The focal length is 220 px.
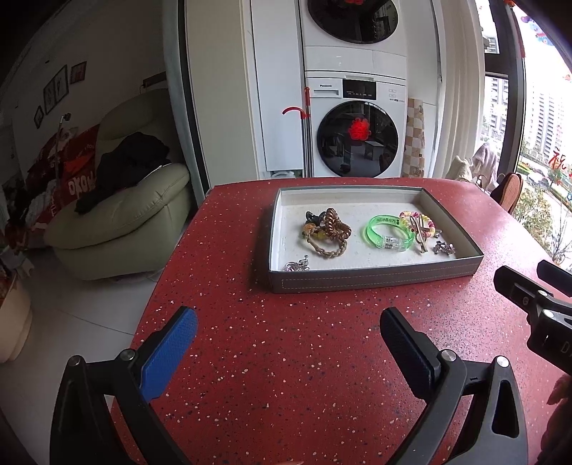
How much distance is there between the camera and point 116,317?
0.836 meters

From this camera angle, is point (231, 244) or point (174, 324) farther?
point (231, 244)

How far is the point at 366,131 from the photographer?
1.095 metres

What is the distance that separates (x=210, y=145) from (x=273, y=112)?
1.422 ft

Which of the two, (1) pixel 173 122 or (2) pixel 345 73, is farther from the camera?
(1) pixel 173 122

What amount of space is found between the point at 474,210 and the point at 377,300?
385 millimetres

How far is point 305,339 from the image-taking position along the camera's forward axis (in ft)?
0.664

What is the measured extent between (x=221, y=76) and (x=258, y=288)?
3.056 ft

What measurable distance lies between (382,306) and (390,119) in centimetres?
124.0

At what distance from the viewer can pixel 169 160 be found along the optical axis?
42.41 inches

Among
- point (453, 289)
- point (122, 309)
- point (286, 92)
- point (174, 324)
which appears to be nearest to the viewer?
point (174, 324)

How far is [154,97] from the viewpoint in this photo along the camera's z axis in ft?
3.294

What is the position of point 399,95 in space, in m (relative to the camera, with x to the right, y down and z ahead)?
(0.638, -0.857, 0.934)

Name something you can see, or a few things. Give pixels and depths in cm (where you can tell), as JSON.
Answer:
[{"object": "cream sofa", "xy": [122, 214], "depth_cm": 72.7}, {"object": "green bangle", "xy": [390, 232]}, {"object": "table", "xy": [286, 376], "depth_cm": 17.4}, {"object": "shallow grey tray", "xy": [375, 277], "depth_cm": 23.0}, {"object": "braided tan bracelet", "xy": [327, 248]}, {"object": "brown coil hair tie", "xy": [334, 225]}]

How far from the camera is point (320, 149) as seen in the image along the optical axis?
1.187 metres

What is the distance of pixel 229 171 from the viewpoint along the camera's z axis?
100.6cm

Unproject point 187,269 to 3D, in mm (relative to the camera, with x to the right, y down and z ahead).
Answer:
(-147, 37, 296)

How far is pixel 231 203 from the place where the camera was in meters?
0.447
